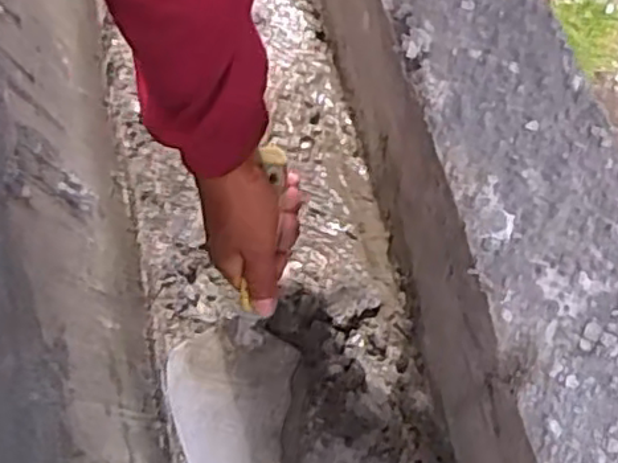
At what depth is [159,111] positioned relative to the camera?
20.21 inches

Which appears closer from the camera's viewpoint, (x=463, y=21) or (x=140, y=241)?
(x=463, y=21)

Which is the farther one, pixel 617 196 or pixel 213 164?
pixel 213 164

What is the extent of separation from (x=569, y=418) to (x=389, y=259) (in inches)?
12.74

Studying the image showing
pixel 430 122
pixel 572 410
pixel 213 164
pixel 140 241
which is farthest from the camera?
pixel 140 241

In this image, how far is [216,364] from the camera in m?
0.637

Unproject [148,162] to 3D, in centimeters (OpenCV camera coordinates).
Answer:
(-15.0, -6.6, 73.9)

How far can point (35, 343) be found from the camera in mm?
459

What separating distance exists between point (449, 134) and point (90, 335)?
295 millimetres

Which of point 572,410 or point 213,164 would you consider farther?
point 213,164

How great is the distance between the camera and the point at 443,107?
15.94 inches

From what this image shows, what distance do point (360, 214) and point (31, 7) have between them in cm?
32.0

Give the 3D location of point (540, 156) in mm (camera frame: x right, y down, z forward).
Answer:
(122, -39, 395)

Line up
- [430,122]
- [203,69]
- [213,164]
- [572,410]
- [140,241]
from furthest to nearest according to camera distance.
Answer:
[140,241], [213,164], [203,69], [430,122], [572,410]

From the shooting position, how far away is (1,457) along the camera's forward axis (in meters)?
0.376

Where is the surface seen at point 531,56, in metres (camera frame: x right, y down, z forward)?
(0.123, -0.097, 0.415)

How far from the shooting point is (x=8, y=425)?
0.393 m

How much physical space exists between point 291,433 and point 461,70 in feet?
1.165

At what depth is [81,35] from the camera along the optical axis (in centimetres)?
72.1

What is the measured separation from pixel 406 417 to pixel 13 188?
1.135 ft

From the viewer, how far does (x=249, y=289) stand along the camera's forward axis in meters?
0.584

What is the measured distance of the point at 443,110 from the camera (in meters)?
0.404

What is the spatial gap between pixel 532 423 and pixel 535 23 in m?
0.219
